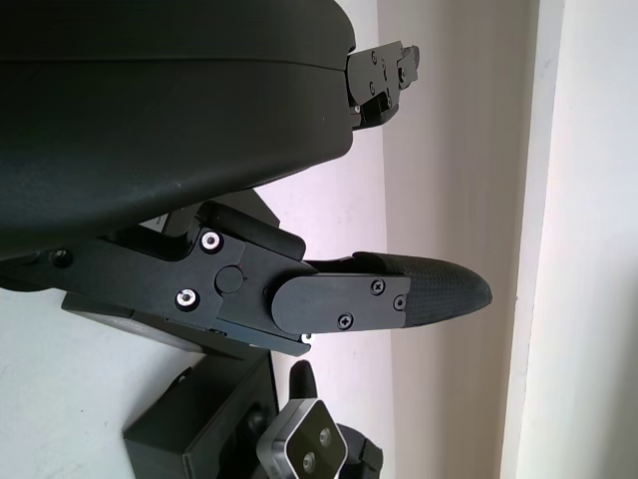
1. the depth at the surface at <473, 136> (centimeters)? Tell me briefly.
The distance between the lens and the surface at <473, 136> is 34 centimeters.
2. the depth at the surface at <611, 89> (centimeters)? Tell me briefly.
The distance between the lens and the surface at <611, 89> is 30 centimeters.
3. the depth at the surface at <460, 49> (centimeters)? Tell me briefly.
The distance between the lens and the surface at <460, 49> is 32 centimeters.
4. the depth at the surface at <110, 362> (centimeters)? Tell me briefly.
The distance between the lens and the surface at <110, 362> is 13 centimeters.
